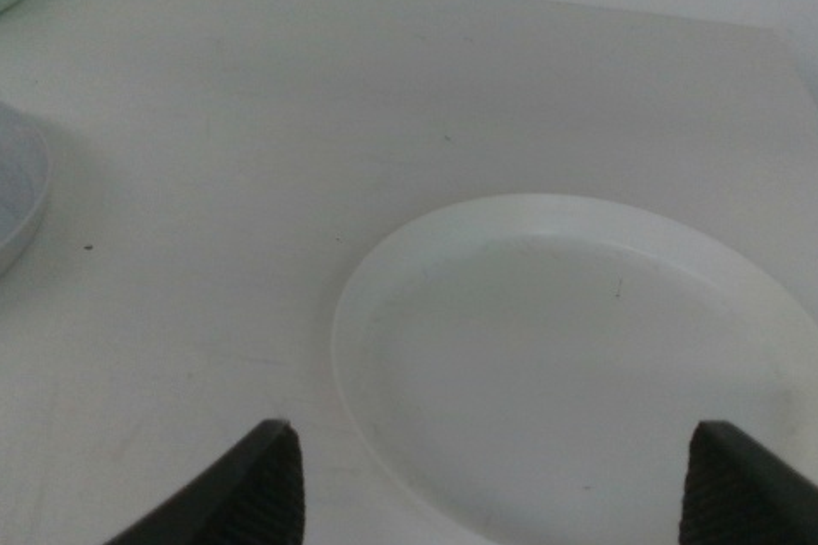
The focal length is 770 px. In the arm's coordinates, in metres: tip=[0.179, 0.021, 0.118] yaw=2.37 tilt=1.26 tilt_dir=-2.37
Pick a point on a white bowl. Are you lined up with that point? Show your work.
White bowl: at (596, 369)
Where the gripper would land, going straight down: below the picture
Gap right in the picture ≈ 0.056 m
Gap up in the picture ≈ 0.139 m
Picture right, in the arm's axes = (cos(yaw), sin(yaw)) = (cos(2.37), sin(2.37)) = (-0.717, 0.697)
Picture up, in the arm's axes = (-sin(yaw), cos(yaw)) = (-0.697, -0.717)
Move = gap right · picture right + gap up · picture up = 0.056 · (-0.717, 0.697) + 0.139 · (-0.697, -0.717) = (-0.137, -0.061) m
Target = tip + move = (0.179, 0.021) + (-0.137, -0.061) = (0.042, -0.040) m
Length of the move = √((-0.137)² + (-0.061)²) = 0.150 m
Lined up (within 0.02 m)? 0.150 ≥ 0.02, so no
